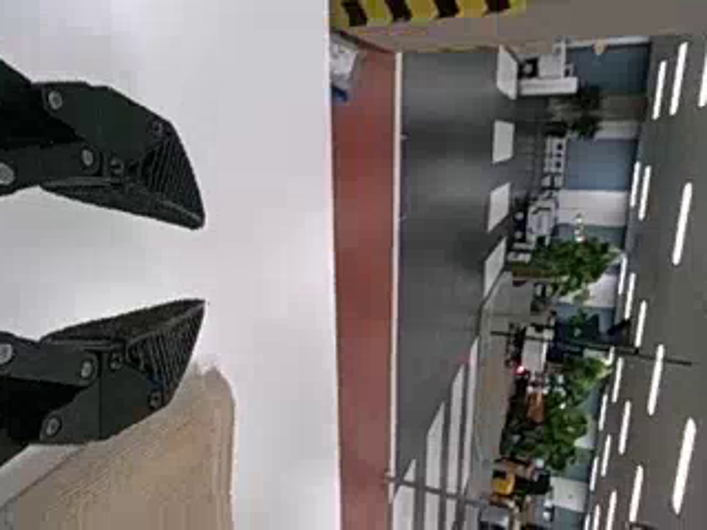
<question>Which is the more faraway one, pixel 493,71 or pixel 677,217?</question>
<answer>pixel 677,217</answer>
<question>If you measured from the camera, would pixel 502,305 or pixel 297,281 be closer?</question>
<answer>pixel 297,281</answer>
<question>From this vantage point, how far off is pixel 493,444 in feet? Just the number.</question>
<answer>27.1</answer>
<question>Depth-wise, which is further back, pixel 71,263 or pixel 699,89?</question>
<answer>pixel 699,89</answer>
